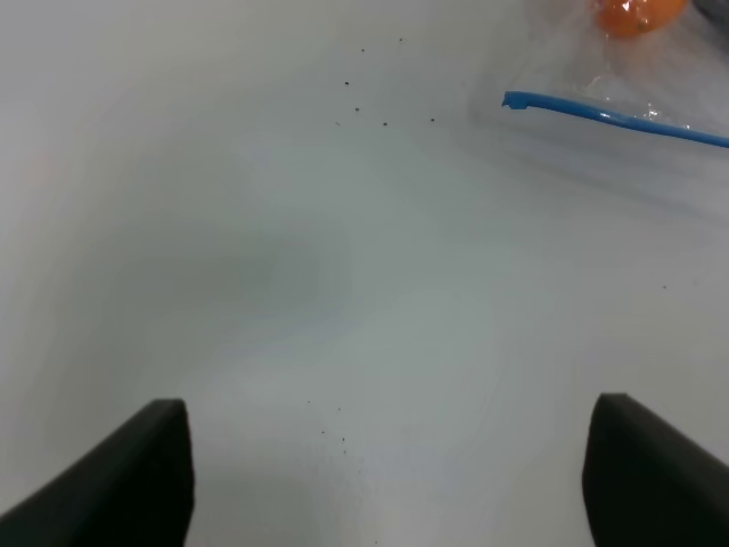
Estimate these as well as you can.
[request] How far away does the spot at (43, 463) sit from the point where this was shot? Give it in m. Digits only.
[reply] 0.357
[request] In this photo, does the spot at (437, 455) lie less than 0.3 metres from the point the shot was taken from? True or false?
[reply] False.
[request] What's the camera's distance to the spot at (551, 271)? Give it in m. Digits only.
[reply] 0.437
